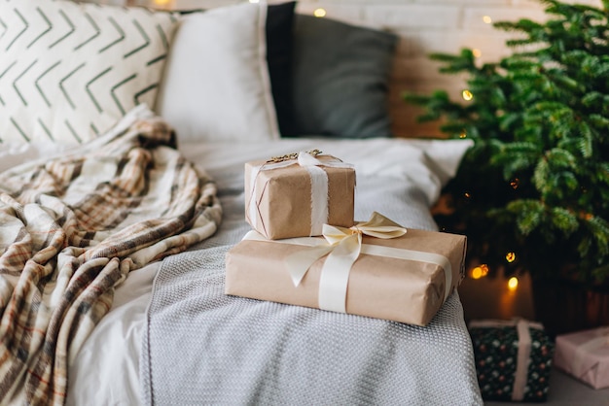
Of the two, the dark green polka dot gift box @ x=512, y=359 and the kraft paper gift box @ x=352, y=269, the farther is the dark green polka dot gift box.
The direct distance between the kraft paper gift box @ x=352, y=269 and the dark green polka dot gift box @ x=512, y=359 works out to 0.8 m.
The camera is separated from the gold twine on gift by 1.6 m.
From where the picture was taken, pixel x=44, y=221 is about 1.7 m away.
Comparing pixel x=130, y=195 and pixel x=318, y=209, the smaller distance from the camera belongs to pixel x=318, y=209.
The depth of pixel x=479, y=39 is 3.0 m.
